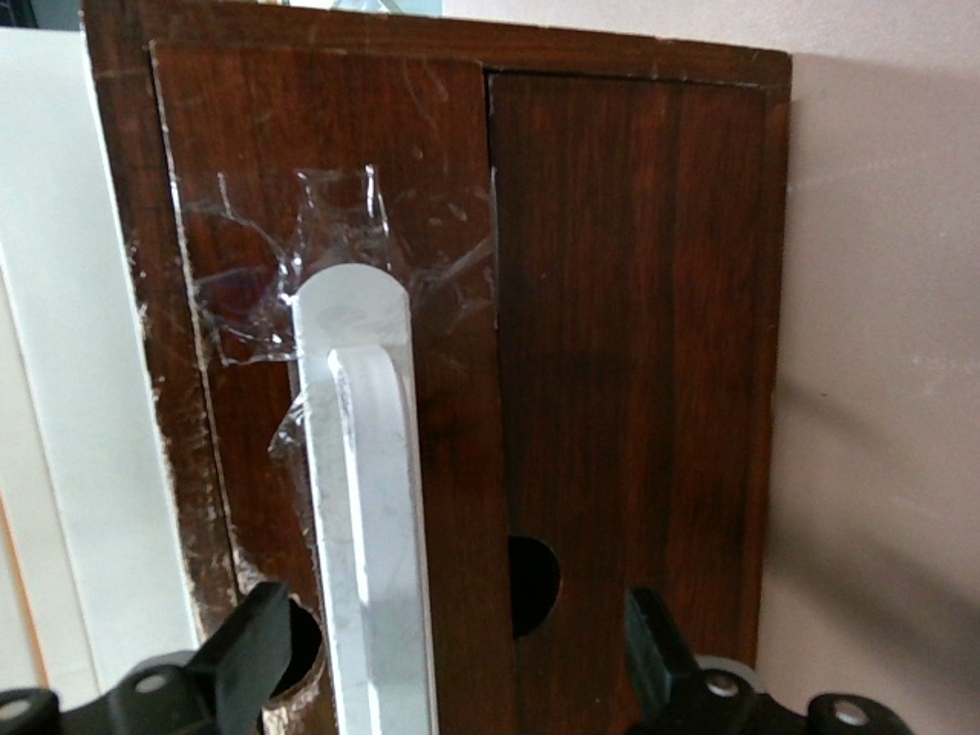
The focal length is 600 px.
(1) How far is the white bar handle at (368, 506) from where the fingertips are? Measure in mm.
Solution: ~36 millimeters
